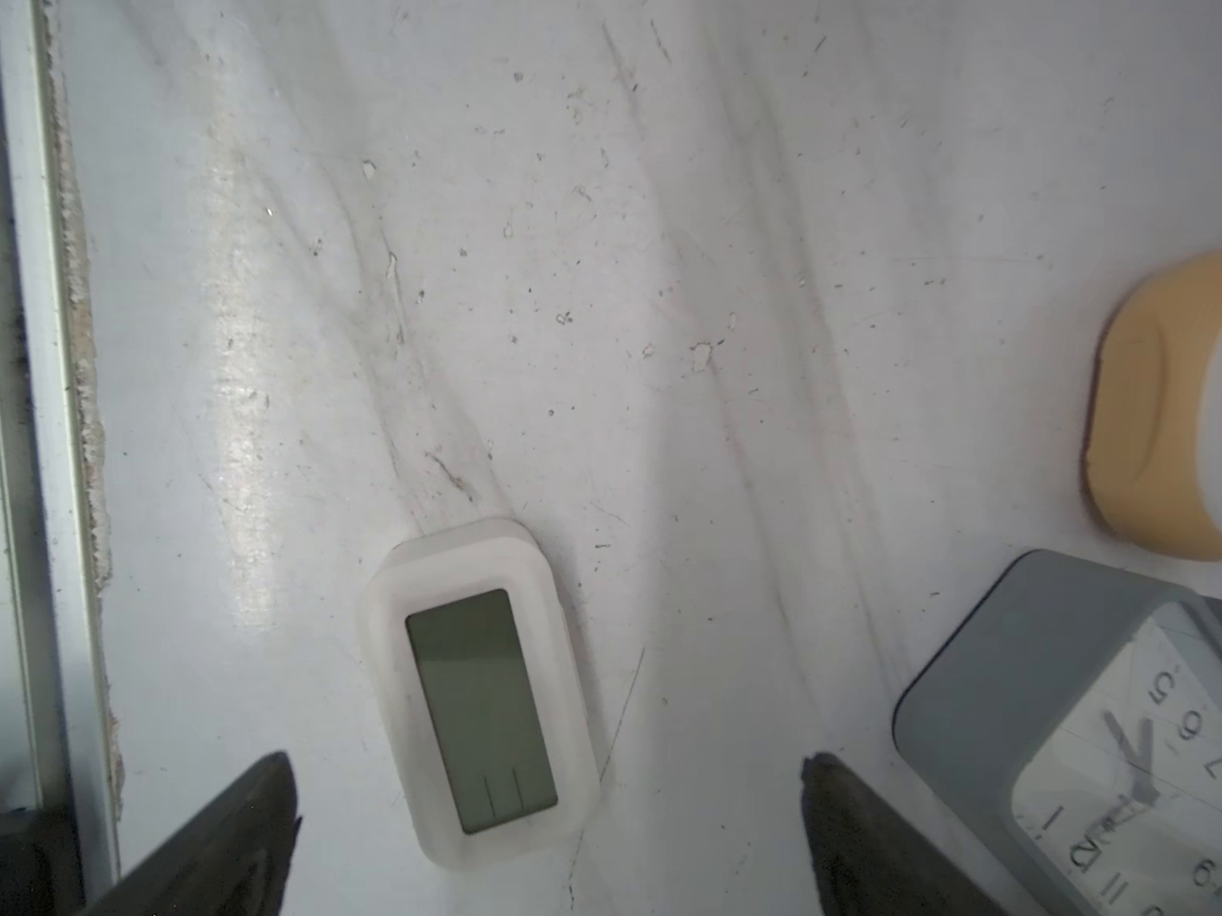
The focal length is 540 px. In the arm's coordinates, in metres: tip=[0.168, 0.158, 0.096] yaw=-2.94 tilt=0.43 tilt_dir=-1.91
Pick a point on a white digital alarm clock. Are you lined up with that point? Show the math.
White digital alarm clock: at (478, 702)
Where the gripper would land: (509, 658)
Gap right in the picture ~ -0.008 m
Gap up in the picture ~ -0.012 m
Picture right, in the arm's axes = (cos(yaw), sin(yaw)) = (cos(-2.94), sin(-2.94)) = (-0.980, -0.200)
Picture up, in the arm's axes = (-sin(yaw), cos(yaw)) = (0.200, -0.980)
Move = gap right * picture right + gap up * picture up = -0.008 * (-0.980, -0.200) + (-0.012) * (0.200, -0.980) = (0.005, 0.013) m
Goal = tip + move = (0.168, 0.158) + (0.005, 0.013) = (0.173, 0.171) m
Distance to move = sqrt(0.005**2 + 0.013**2) = 0.014 m
Lined up (within 0.02 m)? 0.014 < 0.02, so yes
